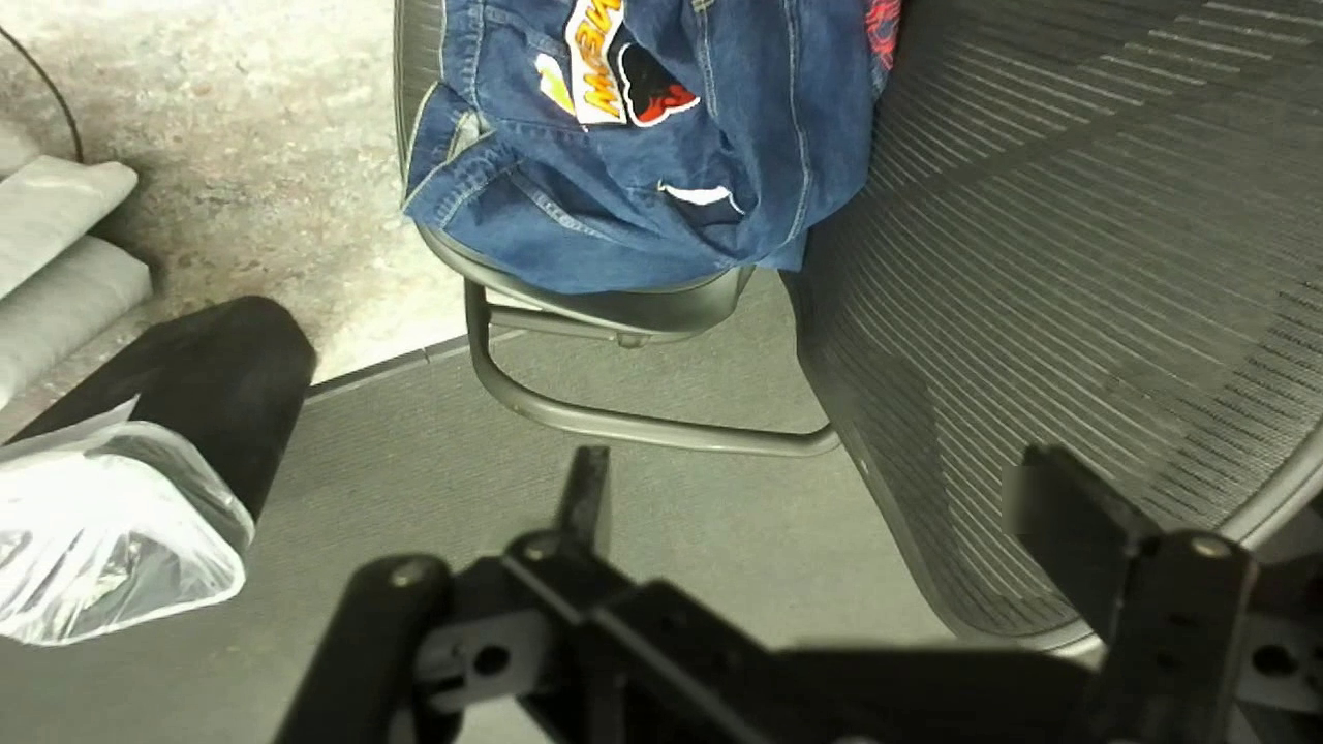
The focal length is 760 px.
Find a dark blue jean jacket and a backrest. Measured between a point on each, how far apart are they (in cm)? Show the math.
Dark blue jean jacket: at (654, 197), depth ≈ 69.2 cm
Backrest: at (1058, 287), depth ≈ 51.8 cm
Difference across the image ≈ 29.6 cm
Depth difference = 69.2 - 51.8 = 17.4 cm
Distance = √(difference across the image² + depth difference²) = √(29.6² + 17.4²) = 34.3 cm
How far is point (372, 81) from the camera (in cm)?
121.2
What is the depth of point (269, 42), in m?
1.167
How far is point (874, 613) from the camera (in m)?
1.939
